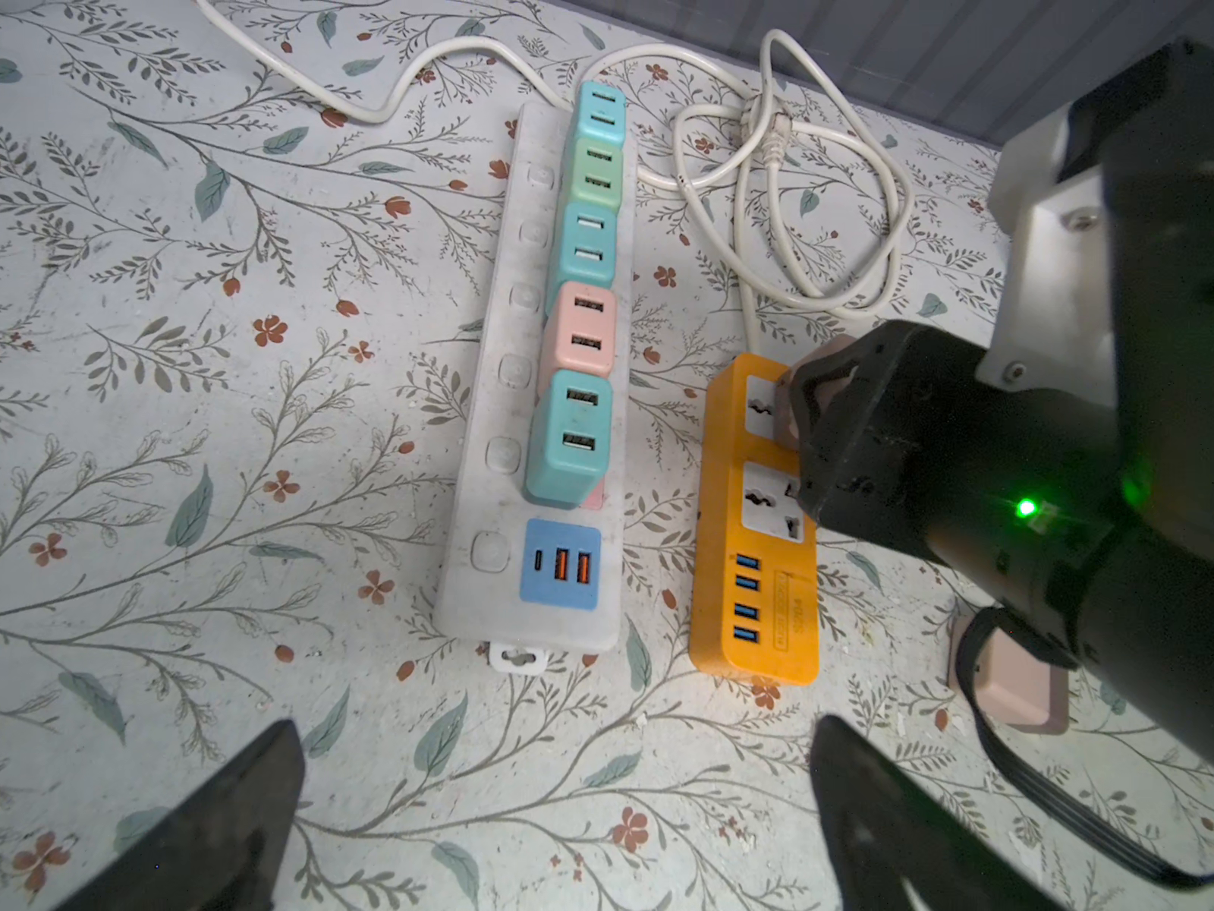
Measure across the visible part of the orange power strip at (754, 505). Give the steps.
True size: about 15.7 cm
Edges: (754, 355), (754, 681)
Size in pixels = 681 - 355 = 326 px
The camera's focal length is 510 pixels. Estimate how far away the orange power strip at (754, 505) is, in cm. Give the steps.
Distance from the camera = focal length * true size / size in pixels = 510 * 15.7 / 326 = 24.6 cm
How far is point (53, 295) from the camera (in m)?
0.242
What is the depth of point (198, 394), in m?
0.241
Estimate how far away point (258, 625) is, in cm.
21.3
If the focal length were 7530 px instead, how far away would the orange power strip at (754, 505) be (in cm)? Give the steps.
Distance from the camera = focal length * true size / size in pixels = 7530 * 15.7 / 326 = 362.6 cm
